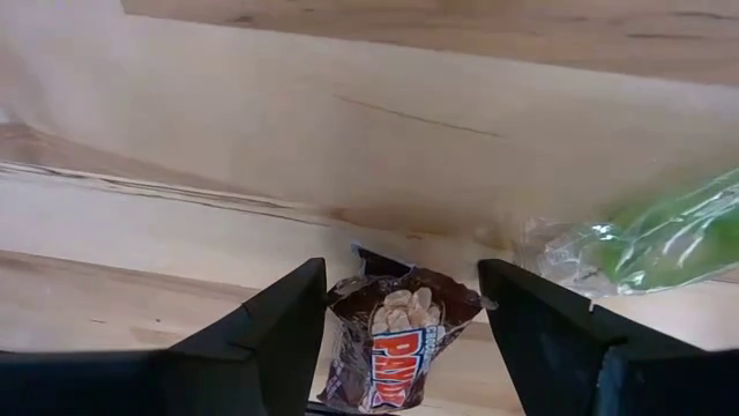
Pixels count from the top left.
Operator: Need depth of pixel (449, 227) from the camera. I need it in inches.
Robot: Measured from the camera, pixel (449, 227) is 4.1 in away.
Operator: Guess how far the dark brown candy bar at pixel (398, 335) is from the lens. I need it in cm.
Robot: Seen from the camera, the dark brown candy bar at pixel (398, 335) lies at a depth of 8.8 cm.
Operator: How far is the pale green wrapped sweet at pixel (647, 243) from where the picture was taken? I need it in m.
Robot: The camera sees the pale green wrapped sweet at pixel (647, 243) at a depth of 0.096 m.
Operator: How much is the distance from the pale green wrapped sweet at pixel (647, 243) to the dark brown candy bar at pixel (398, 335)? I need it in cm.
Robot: The dark brown candy bar at pixel (398, 335) lies at a distance from the pale green wrapped sweet at pixel (647, 243) of about 6.8 cm.
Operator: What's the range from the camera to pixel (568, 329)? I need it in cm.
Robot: The depth of pixel (568, 329) is 6.7 cm.
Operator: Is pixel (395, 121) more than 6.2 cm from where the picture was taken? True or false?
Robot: True
